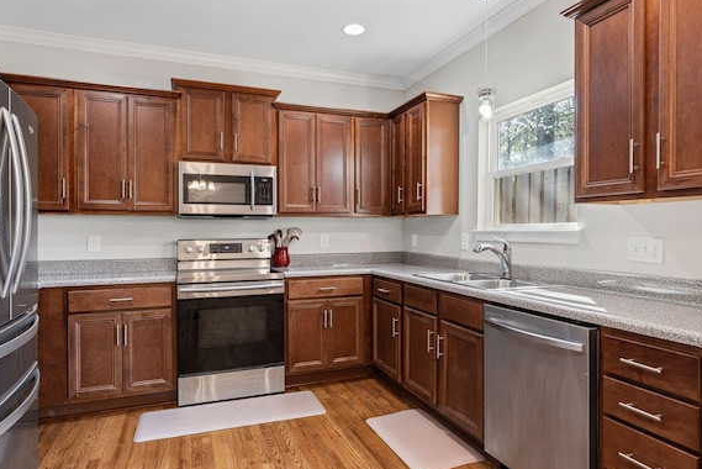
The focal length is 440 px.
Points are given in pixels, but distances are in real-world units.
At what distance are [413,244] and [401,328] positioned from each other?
119cm

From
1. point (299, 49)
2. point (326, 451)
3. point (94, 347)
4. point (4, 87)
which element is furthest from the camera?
point (299, 49)

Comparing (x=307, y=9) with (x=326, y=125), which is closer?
(x=307, y=9)

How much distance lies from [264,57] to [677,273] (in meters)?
3.29

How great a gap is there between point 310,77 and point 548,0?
6.86 feet

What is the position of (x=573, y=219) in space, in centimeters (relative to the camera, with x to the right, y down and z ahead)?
(128, -9, 254)

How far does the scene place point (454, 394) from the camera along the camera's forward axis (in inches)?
100

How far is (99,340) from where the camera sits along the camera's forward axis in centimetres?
292

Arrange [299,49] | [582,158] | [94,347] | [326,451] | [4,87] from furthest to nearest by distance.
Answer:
1. [299,49]
2. [94,347]
3. [326,451]
4. [582,158]
5. [4,87]

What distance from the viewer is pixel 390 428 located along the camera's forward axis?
8.89ft

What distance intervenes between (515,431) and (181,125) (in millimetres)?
2956

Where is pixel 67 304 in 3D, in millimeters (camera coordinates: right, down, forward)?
(-1836, 452, 2843)

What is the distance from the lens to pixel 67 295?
285 cm

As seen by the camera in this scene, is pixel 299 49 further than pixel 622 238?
Yes

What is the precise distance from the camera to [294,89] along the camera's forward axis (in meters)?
4.02

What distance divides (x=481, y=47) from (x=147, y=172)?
2.63m

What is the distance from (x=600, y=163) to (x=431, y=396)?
1.67m

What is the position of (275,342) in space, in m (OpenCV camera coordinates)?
(-0.57, 0.81, 3.31)

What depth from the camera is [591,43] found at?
197 centimetres

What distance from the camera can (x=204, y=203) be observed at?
3.33 meters

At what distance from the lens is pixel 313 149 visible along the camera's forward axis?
3755 millimetres

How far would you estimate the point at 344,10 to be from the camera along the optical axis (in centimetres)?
294

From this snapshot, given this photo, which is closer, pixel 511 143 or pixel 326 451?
pixel 326 451
